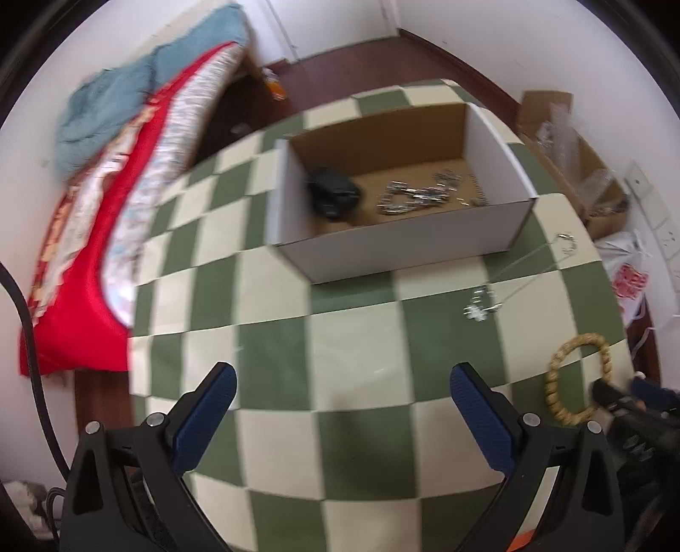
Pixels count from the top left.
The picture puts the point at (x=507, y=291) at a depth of 18 cm.
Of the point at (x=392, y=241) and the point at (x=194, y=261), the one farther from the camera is the point at (x=194, y=261).
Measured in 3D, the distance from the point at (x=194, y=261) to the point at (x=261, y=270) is 11 cm.
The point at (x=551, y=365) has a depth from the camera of 15 cm.
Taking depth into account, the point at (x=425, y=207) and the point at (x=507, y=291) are 10 cm apart.
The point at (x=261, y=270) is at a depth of 25 cm.
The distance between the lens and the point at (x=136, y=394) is 24 cm.
